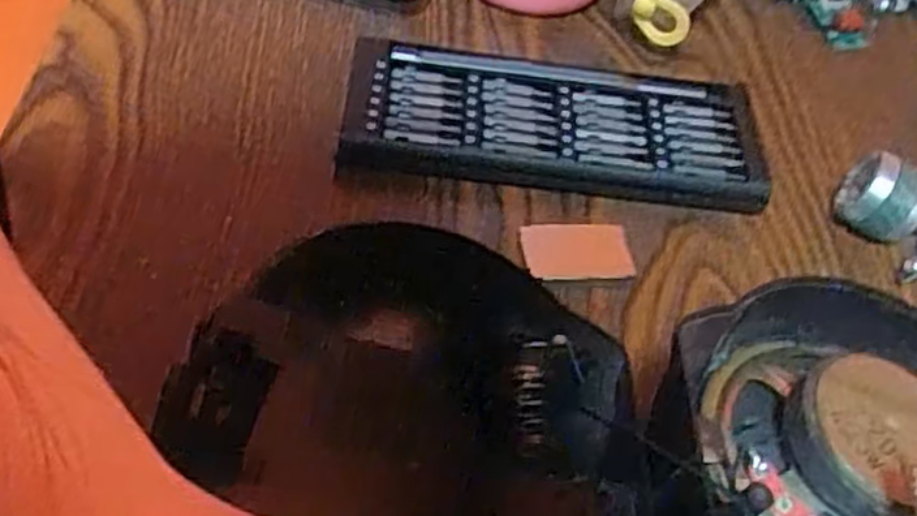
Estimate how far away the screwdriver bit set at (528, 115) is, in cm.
33.4
